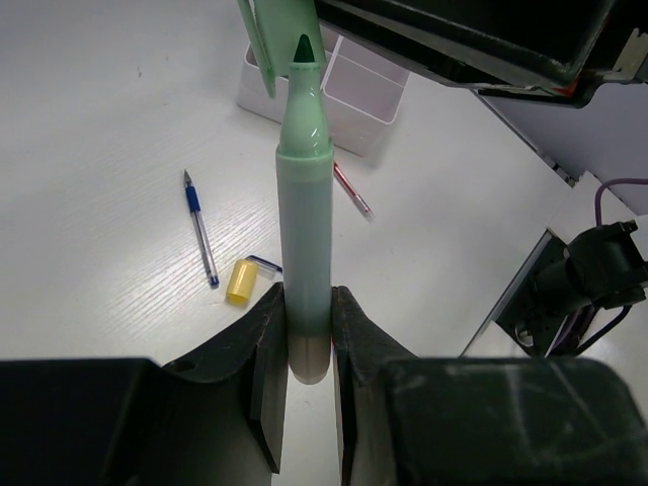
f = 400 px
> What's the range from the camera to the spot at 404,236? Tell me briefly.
It's roughly 0.500 metres from the lens.
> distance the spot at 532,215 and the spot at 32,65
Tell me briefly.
About 0.674 metres apart.
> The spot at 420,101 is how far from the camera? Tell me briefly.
Close to 0.625 metres.
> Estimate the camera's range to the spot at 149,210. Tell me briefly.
The depth is 0.404 metres.
